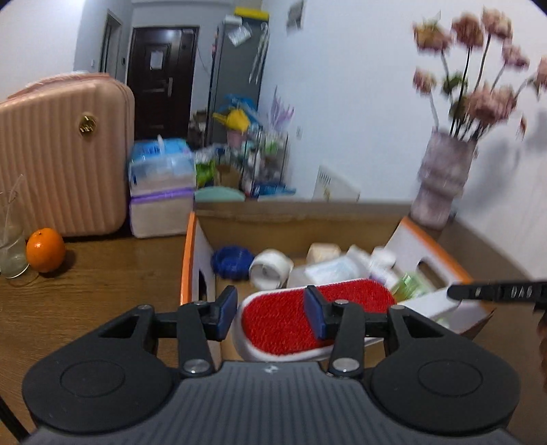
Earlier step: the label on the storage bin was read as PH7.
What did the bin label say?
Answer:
The storage bin's label said PH7.
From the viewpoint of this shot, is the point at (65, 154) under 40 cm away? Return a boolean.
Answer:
true
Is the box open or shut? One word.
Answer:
Open
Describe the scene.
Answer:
A black gripper reaches over an open box on a dark wooden table, with a shiny red item between its fingers. The box holds several other items, and more objects sit behind it. A chair, an orange fruit and a vase of pinkish flowers are also in view.
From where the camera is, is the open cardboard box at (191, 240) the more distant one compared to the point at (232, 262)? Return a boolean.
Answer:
false
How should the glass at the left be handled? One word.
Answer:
Carefully
